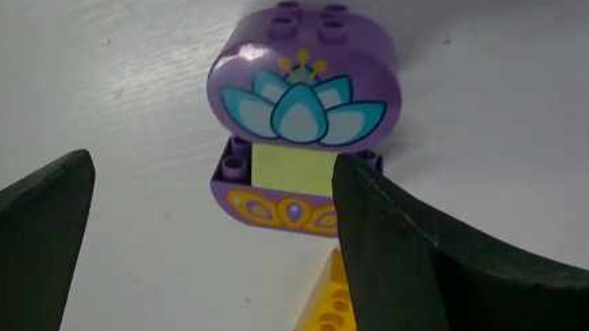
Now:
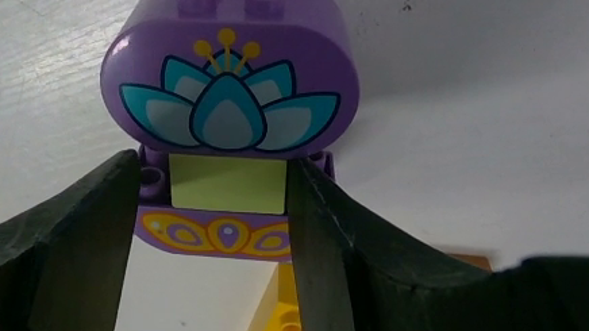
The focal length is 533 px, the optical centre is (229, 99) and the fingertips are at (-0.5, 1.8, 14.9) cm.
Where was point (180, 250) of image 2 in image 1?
[255, 223]
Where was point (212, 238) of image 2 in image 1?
[281, 214]
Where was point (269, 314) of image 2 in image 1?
[323, 289]
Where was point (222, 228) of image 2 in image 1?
[289, 206]
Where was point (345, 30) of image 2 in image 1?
[394, 55]
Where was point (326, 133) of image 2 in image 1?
[374, 133]
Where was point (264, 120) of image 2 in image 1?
[327, 120]
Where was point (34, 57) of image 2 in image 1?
[152, 65]
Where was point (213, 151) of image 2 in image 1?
[286, 143]
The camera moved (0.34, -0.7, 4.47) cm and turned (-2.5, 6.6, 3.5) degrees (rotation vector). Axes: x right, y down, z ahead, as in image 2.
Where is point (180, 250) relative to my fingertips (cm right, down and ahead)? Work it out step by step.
Same point in image 1: (255, 223)
Lens distortion: small
Without the rotation = (255, 223) rotated by (2.5, -6.6, -3.5) degrees = (200, 199)
Disparity in y = 199 - 250 = -51 px
Pixels from centre = 199 - 99 = 100 px
Depth = (focal length · move down - pixels from centre · move ahead) / disparity = (533 · (-0.7) - 100 · 4.47) / (-51) = (-373.1 - 447) / (-51) = -820.1 / (-51) = 16.1 cm
Right of the camera = (x - centre x) · depth / focal length = (180 - 229) · 16.1 / 533 = -1.5 cm
Down from the camera = (y - centre y) · depth / focal length = (250 - 99) · 16.1 / 533 = 4.6 cm
From the fingertips = (right, down, depth) - fingertips = (-1.5, 4.6, 16.1) - (-0.5, 1.8, 14.9) = (-1.0, 2.8, 1.2) cm
Between the fingers? no
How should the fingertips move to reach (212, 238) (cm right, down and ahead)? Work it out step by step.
Same point in image 1: (281, 214)
Lens distortion: small
Without the rotation = (281, 214) rotated by (2.5, -6.6, -3.5) degrees = (225, 188)
Disparity in y = 188 - 238 = -50 px
Pixels from centre = 188 - 99 = 89 px
Depth = (focal length · move down - pixels from centre · move ahead) / disparity = (533 · (-0.7) - 89 · 4.47) / (-50) = (-373.1 - 397.83) / (-50) = -770.93 / (-50) = 15.4 cm
Right of the camera = (x - centre x) · depth / focal length = (212 - 229) · 15.4 / 533 = -0.5 cm
Down from the camera = (y - centre y) · depth / focal length = (238 - 99) · 15.4 / 533 = 4.0 cm
From the fingertips = (right, down, depth) - fingertips = (-0.5, 4.0, 15.4) - (-0.5, 1.8, 14.9) = (0.0, 2.2, 0.5) cm
Between the fingers? maybe
